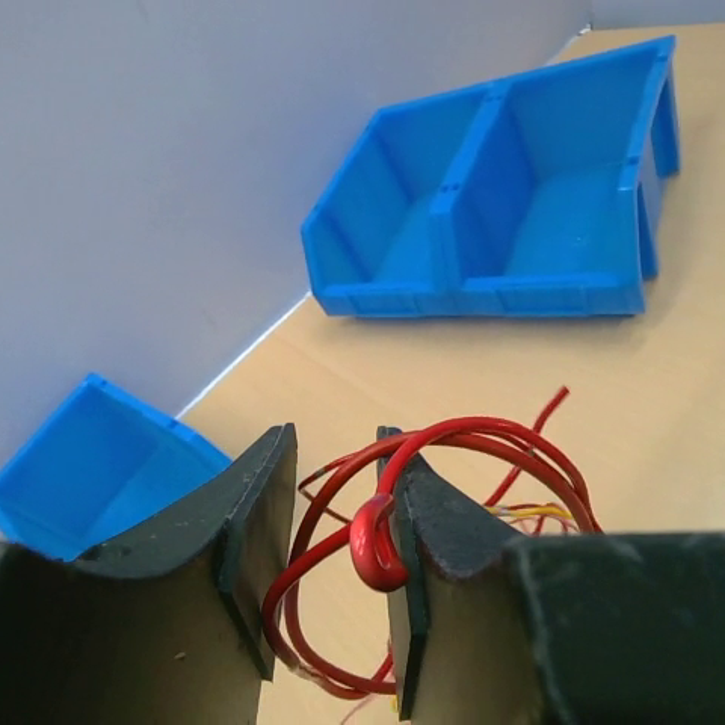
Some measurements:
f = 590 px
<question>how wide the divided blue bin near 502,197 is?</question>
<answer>328 mm</answer>
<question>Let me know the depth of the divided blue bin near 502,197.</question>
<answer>560 mm</answer>
